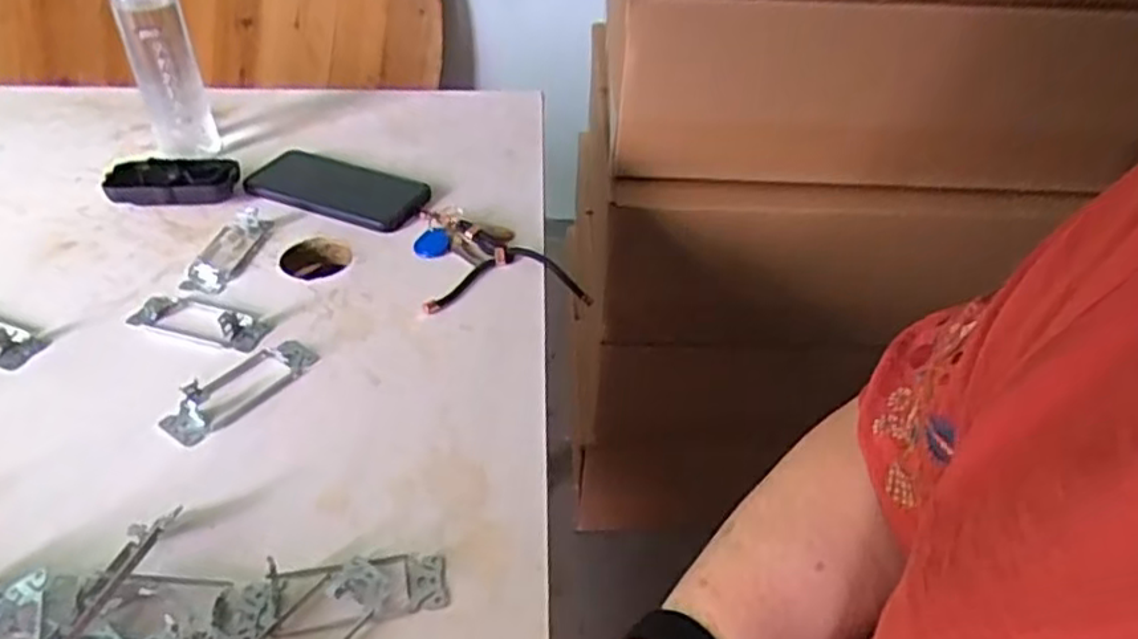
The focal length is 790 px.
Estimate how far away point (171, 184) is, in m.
0.721
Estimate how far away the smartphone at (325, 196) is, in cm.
74.1
